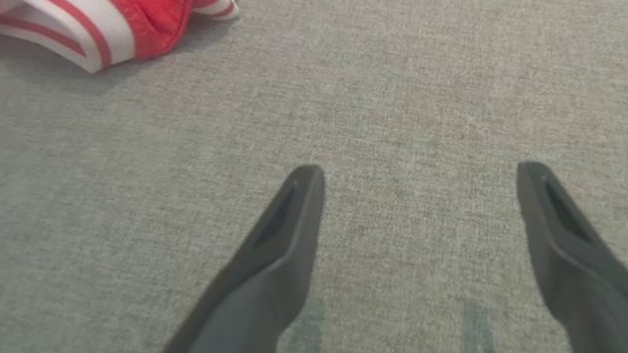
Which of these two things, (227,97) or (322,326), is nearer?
(322,326)

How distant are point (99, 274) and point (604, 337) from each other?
144 millimetres

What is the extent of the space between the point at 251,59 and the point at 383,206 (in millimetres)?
85

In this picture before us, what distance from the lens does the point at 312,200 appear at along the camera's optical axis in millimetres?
98

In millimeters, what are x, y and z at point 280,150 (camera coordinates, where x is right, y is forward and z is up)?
(-11, 177, 9)

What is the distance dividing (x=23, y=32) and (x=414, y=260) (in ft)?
0.608

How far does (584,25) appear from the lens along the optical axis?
19.3cm

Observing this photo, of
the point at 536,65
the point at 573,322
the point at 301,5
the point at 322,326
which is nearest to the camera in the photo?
the point at 573,322

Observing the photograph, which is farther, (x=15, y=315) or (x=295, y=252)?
(x=15, y=315)

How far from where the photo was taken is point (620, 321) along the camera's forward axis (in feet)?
0.203

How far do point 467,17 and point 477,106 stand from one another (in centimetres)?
5.4

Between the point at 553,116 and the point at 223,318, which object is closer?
the point at 223,318

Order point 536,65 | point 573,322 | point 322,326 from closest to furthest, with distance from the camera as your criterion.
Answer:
point 573,322
point 322,326
point 536,65

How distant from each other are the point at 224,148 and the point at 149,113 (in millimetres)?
34

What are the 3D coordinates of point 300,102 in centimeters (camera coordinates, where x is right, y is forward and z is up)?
(-0.5, 18.7, 2.8)

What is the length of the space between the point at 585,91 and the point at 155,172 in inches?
6.26

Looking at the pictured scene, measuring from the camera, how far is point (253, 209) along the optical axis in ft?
0.549

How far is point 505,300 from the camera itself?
0.141m

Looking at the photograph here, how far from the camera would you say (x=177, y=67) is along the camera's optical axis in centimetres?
20.5

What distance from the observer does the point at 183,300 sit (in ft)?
0.515

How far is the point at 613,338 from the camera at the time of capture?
0.061 meters

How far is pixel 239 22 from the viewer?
217 millimetres

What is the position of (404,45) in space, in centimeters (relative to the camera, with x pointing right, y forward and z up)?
(3.6, 19.7, 5.4)
